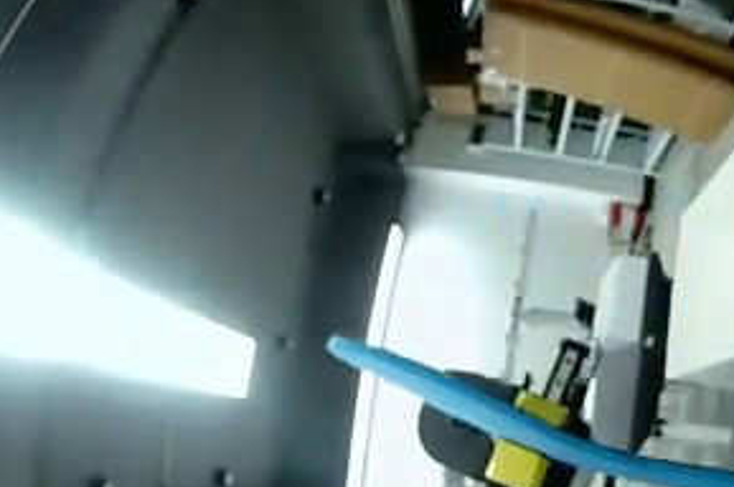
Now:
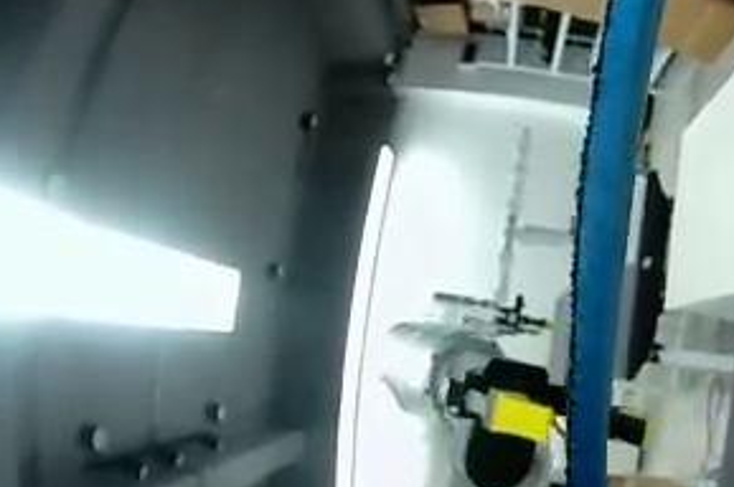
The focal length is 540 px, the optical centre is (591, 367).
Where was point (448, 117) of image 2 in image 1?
[456, 199]
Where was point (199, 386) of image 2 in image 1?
[208, 451]
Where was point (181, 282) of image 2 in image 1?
[194, 341]
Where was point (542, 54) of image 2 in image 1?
[547, 137]
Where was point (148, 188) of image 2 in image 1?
[166, 251]
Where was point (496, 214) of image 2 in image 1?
[503, 295]
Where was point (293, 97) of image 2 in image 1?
[306, 171]
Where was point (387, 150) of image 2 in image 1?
[397, 230]
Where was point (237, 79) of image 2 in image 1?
[254, 151]
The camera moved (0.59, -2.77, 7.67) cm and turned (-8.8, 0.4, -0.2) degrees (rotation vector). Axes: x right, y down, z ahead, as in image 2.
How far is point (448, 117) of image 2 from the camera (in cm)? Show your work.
Match in image 1: (456, 199)
Lens distortion: too large to triangulate
Depth by eye ≈ 482.6 cm
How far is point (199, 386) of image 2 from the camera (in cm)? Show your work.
Match in image 1: (208, 451)
Lens distortion: too large to triangulate
Depth by eye ≈ 322.0 cm
